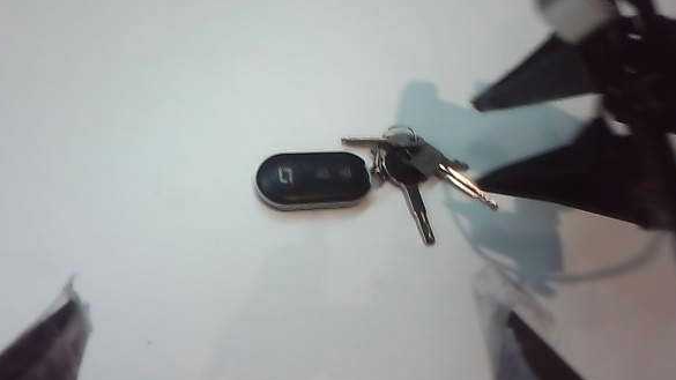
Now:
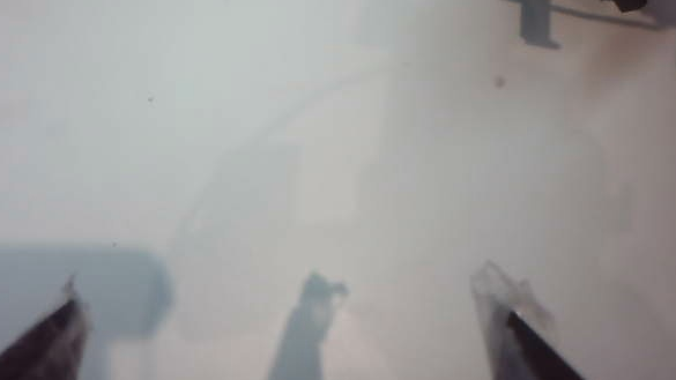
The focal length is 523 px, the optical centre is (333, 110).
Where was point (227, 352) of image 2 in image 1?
out of view
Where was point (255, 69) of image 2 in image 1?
[245, 304]
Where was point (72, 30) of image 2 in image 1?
[86, 283]
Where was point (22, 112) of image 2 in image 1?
hidden
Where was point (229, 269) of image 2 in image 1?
out of view
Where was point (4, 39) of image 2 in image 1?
[27, 298]
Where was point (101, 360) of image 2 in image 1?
out of view
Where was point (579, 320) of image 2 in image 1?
out of view
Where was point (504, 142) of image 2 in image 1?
[473, 356]
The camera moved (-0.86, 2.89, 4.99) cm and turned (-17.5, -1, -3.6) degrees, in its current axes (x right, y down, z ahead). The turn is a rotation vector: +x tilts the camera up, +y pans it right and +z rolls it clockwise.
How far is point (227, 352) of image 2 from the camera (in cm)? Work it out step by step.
Same point in image 1: out of view, so can't triangulate
Depth ≈ 19.1 cm
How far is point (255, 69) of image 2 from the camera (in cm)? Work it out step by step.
Same point in image 1: (245, 304)
Lens distortion: small
Without the rotation = (245, 304) rotated by (17.5, 1, 3.6) degrees = (253, 131)
Disparity in y = 131 − 69 = 62 px
Pixels from centre = 131 − 110 = 21 px
Depth = (focal length × move down − pixels from centre × move ahead) ÷ disparity = (523 × 2.89 − 21 × 4.99) ÷ 62 = (1511.47 − 104.79) ÷ 62 = 1406.68 ÷ 62 = 22.7 cm
